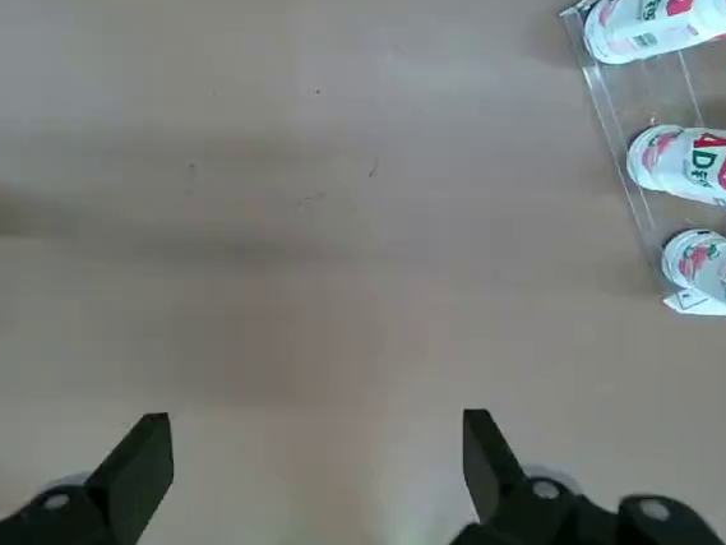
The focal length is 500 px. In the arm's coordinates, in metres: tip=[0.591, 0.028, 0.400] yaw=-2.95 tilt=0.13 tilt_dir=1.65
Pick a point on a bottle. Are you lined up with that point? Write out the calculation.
Bottle: pixel (697, 3)
Spot straight below the gripper: (346, 204)
Error right in the picture ~ 0.245 m
Error up in the picture ~ 0.164 m
Picture right, in the arm's axes = (cos(yaw), sin(yaw)) = (cos(-2.95), sin(-2.95)) = (-0.982, -0.190)
Picture up, in the arm's axes = (-sin(yaw), cos(yaw)) = (0.190, -0.982)
Move = error right * picture right + error up * picture up = 0.245 * (-0.982, -0.190) + 0.164 * (0.190, -0.982) = (-0.209, -0.208) m
Goal = tip + move = (0.591, 0.028) + (-0.209, -0.208) = (0.382, -0.180) m
Length of the move = sqrt((-0.209)**2 + (-0.208)**2) = 0.295 m
Lined up (within 0.02 m)? 0.295 >= 0.02, so no
